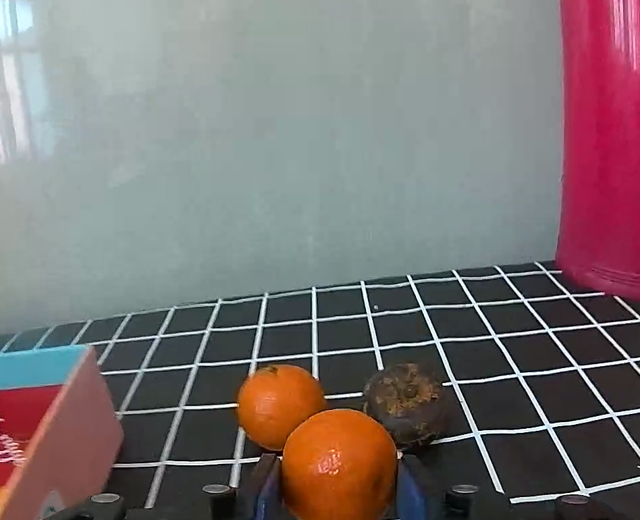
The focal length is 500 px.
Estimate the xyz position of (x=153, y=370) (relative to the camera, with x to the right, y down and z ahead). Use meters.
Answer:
(-0.113, 0.071, 0.321)

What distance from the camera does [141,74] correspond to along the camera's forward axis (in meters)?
0.390

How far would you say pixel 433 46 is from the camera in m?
0.392

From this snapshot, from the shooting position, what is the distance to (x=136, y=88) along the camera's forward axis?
1.292 ft

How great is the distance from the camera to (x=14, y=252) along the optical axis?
1.411ft

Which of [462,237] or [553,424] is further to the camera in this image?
[462,237]

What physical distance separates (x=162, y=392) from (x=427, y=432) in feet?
0.546

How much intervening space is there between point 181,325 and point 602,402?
299 millimetres

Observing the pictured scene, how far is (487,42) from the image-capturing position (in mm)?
391

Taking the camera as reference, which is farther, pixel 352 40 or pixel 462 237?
pixel 462 237

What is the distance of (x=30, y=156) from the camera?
1.327ft

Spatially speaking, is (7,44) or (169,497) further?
(7,44)

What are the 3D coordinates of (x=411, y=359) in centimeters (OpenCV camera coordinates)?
(5.6, 6.0, 30.0)

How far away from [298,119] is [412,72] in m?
0.102

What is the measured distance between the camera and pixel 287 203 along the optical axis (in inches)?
16.91

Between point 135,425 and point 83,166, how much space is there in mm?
254

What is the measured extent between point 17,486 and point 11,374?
0.115m

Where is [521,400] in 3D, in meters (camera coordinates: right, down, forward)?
(0.109, 0.073, 0.249)

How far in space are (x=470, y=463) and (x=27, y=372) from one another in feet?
0.766

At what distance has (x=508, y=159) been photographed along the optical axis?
1.388 ft

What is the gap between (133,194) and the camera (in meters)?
0.422
